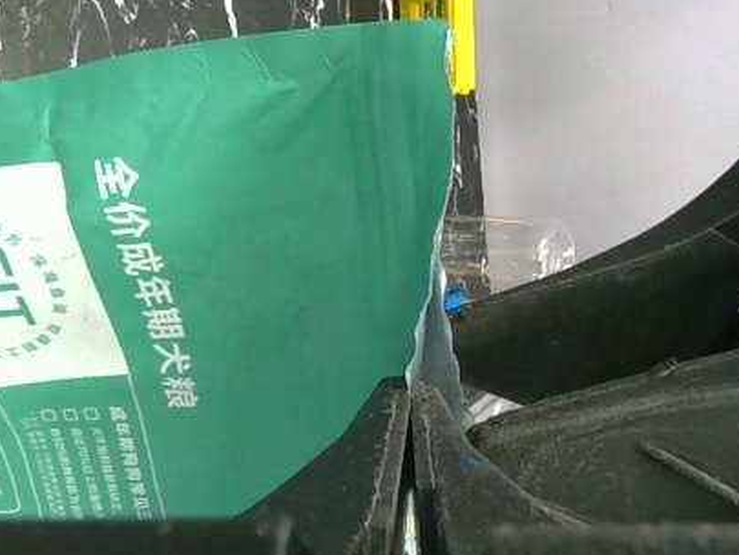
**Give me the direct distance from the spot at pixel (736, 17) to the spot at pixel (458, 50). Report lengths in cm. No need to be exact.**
roughly 27cm

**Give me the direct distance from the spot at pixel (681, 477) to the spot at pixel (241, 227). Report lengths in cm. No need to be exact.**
roughly 10cm

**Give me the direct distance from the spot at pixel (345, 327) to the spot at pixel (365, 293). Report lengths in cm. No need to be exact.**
roughly 1cm

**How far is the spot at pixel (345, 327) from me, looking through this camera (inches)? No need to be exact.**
Maybe 6in.

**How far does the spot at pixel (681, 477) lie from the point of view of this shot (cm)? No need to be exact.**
Estimated at 14cm.

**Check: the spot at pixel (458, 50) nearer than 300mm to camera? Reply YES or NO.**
NO

